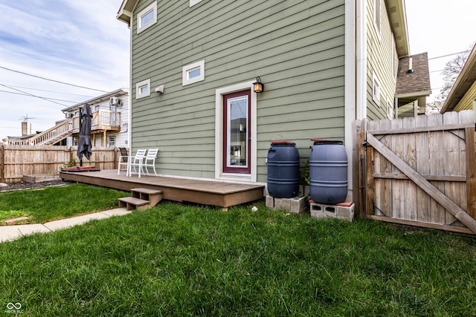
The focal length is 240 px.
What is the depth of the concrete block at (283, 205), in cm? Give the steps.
Edge pixels: (274, 204), (290, 204)
Actual size ≈ 24.0 cm
Apparent size = 290 - 274 = 16 px
Distance = focal length · actual size / apparent size = 240 · 24.0 / 16 = 360.0 cm
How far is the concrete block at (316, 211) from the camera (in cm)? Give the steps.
Edge pixels: (317, 203), (317, 218)
Actual size ≈ 20.4 cm
Apparent size = 218 - 203 = 15 px
Distance = focal length · actual size / apparent size = 240 · 20.4 / 15 = 326.4 cm
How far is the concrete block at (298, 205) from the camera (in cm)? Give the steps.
Edge pixels: (290, 205), (307, 205)
Actual size ≈ 25.3 cm
Apparent size = 307 - 290 = 17 px
Distance = focal length · actual size / apparent size = 240 · 25.3 / 17 = 357.2 cm
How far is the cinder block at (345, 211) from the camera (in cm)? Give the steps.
Edge pixels: (351, 203), (351, 221)
Actual size ≈ 23.0 cm
Apparent size = 221 - 203 = 18 px
Distance = focal length · actual size / apparent size = 240 · 23.0 / 18 = 306.7 cm
